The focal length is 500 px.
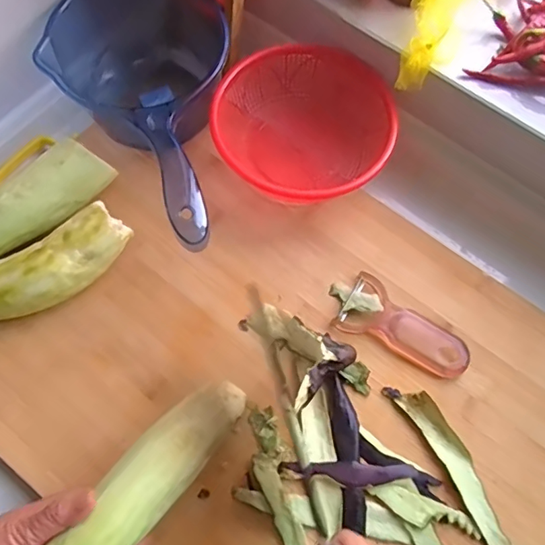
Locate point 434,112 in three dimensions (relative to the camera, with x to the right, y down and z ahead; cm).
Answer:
(21.7, -21.5, 66.8)

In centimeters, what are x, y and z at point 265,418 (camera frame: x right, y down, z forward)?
(-0.6, 12.6, 42.7)

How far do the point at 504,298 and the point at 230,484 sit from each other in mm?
306

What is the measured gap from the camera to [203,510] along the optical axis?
403 millimetres

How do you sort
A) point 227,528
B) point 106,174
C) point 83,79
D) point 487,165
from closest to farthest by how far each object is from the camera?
point 227,528 → point 106,174 → point 83,79 → point 487,165

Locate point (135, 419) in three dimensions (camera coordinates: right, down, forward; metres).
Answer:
(-0.119, 0.127, 0.431)

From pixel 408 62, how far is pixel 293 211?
0.567 feet

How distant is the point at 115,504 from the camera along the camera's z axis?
0.339 metres

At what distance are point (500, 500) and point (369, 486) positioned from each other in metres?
0.111

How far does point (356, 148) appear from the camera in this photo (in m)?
0.555

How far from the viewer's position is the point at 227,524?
40.0 centimetres

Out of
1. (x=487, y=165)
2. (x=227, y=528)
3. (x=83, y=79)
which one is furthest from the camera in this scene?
(x=487, y=165)

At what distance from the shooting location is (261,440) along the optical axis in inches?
16.57

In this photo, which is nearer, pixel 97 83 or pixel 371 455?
pixel 371 455

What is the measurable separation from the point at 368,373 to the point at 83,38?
43.8cm

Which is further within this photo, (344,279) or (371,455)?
(344,279)

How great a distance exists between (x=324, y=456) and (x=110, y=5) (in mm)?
491

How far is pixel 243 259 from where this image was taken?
48.3 cm

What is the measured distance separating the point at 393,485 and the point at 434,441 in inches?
2.03

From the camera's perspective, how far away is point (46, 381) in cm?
43.7

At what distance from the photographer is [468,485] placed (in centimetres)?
41.2

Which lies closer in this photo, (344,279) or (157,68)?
(344,279)

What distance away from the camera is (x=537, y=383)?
0.450m
